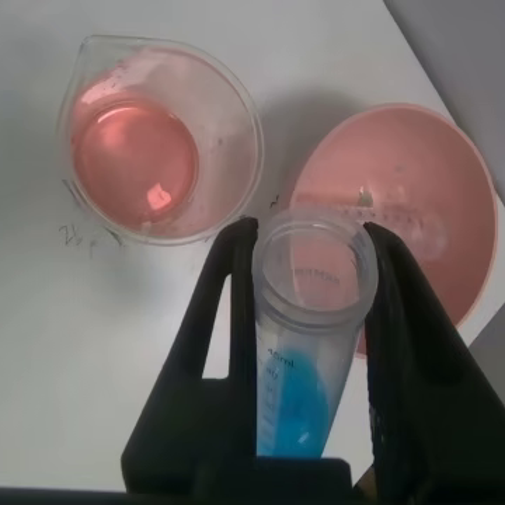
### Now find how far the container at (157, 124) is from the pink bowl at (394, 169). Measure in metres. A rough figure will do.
I get 0.16 metres.

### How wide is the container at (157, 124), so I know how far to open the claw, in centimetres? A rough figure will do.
It measures about 12 centimetres.

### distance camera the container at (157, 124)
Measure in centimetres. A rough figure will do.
Maybe 27 centimetres.

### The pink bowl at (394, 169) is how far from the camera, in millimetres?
Its depth is about 312 millimetres.

